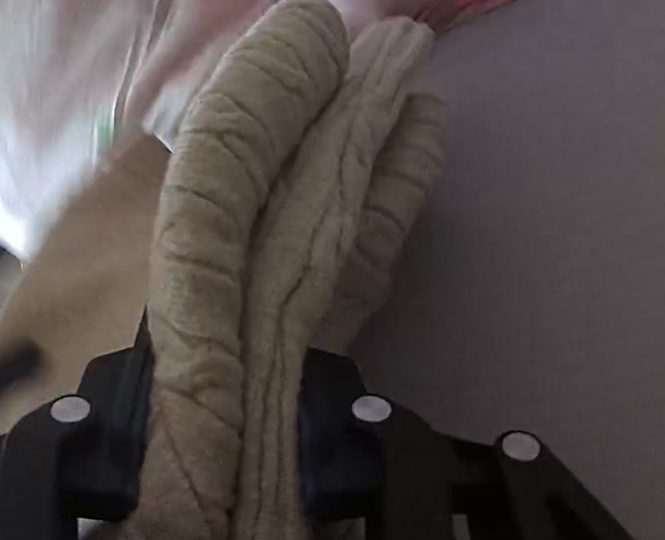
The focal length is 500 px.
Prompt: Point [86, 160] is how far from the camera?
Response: ~343 mm

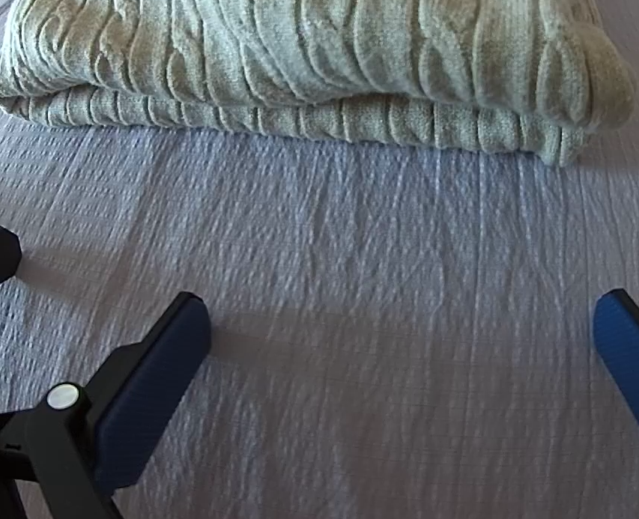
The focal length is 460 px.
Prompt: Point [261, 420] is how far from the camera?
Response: ~137 mm

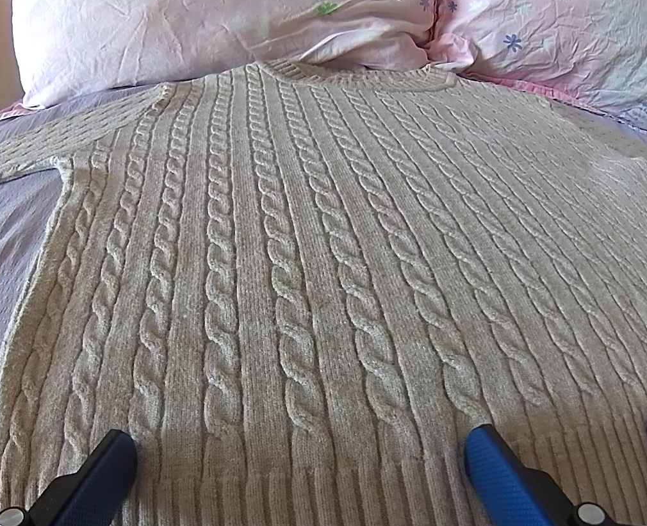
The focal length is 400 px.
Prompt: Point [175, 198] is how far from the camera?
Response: ~191 mm

